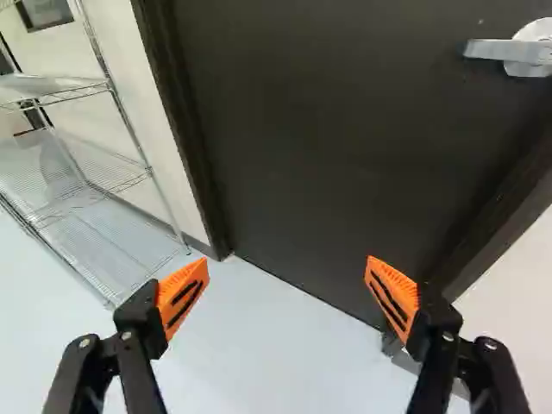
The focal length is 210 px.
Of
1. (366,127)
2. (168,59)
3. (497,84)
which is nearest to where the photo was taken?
(497,84)

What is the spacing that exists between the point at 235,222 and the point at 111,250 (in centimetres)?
90.3

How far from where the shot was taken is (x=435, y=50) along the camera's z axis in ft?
1.170

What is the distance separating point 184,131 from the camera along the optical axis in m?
0.754

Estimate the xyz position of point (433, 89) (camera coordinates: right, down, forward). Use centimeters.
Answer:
(28.8, -24.2, 38.7)

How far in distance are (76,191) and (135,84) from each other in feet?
5.552

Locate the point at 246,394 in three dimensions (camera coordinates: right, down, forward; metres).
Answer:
(-0.144, 0.694, 0.780)

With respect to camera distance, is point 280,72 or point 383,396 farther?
point 383,396

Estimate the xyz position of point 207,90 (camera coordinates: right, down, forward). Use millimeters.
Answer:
(-248, -404, 663)

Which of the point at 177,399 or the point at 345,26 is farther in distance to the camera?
the point at 177,399

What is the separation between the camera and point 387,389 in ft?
2.606

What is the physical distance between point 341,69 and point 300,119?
15.1cm

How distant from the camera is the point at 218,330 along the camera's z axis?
952mm

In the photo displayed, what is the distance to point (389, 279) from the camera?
0.142 m

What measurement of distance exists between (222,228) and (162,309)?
1059 millimetres

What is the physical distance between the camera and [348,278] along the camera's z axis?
844 mm

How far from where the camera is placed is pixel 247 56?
1.754 feet

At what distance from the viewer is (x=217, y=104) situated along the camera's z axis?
67.4 cm

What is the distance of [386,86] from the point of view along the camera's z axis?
424 mm

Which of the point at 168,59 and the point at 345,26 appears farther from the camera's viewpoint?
the point at 168,59

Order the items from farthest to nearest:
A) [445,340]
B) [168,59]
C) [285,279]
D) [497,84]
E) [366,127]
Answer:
1. [285,279]
2. [168,59]
3. [366,127]
4. [497,84]
5. [445,340]

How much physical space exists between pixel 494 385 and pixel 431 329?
0.097 feet

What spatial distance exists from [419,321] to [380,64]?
485 millimetres
